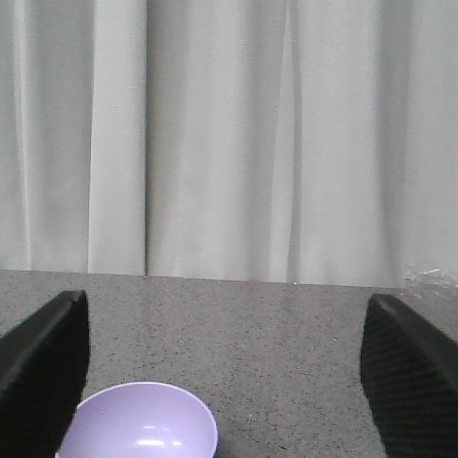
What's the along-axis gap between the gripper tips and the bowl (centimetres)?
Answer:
approx. 27.8 cm
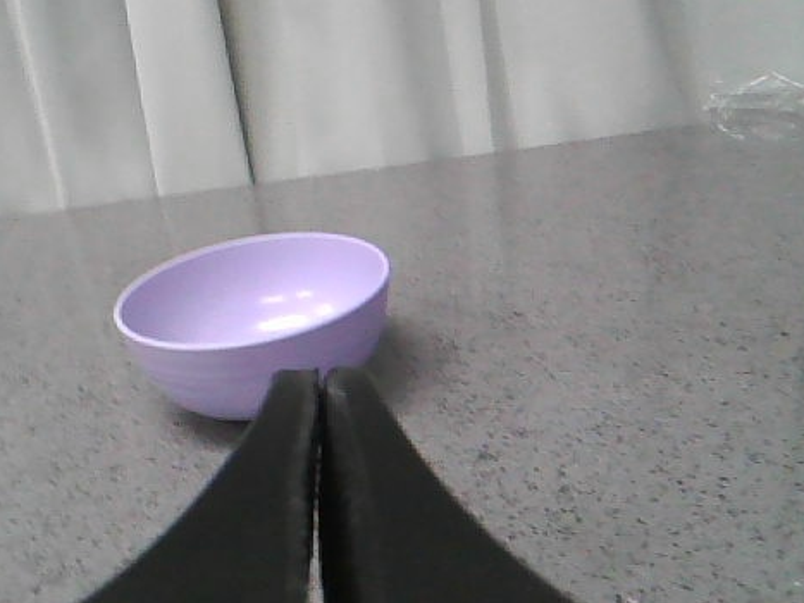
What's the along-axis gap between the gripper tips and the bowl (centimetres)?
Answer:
approx. 31.4 cm
